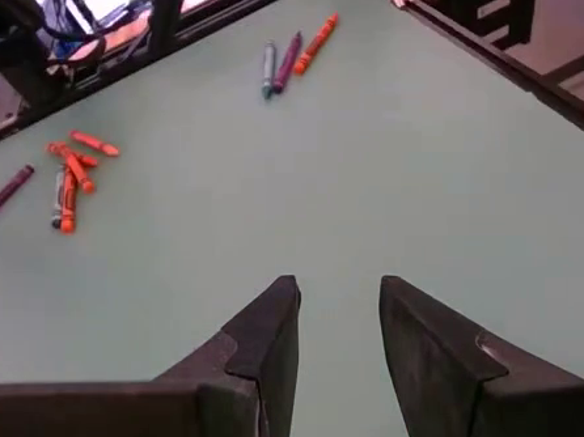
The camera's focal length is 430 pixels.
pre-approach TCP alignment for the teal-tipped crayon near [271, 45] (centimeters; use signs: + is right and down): [-3.7, -7.8]
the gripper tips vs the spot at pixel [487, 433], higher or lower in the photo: higher
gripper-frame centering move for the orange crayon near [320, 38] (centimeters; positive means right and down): [0.7, -8.2]
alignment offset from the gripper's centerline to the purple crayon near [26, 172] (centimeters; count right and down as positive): [-26.5, 3.3]
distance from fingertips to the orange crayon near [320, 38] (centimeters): 32.6
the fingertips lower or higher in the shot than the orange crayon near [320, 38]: lower
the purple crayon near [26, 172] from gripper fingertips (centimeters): 39.2
